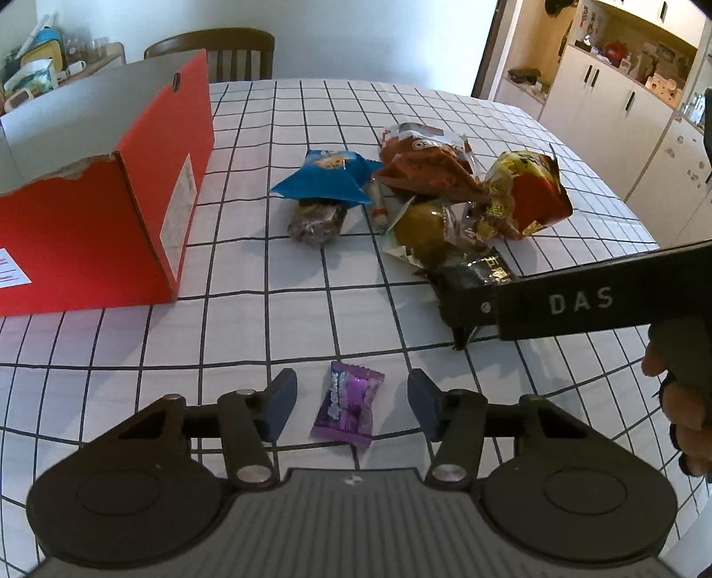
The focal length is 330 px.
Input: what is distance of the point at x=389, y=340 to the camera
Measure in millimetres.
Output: 185 mm
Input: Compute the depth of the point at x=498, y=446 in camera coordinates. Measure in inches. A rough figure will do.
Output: 6 in
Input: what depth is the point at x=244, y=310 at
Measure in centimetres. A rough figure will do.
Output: 19 cm
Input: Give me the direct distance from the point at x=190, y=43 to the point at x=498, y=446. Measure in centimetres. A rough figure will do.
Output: 117 cm
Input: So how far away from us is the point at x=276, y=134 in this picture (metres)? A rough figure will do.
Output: 0.32 m
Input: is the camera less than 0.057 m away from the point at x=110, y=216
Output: no
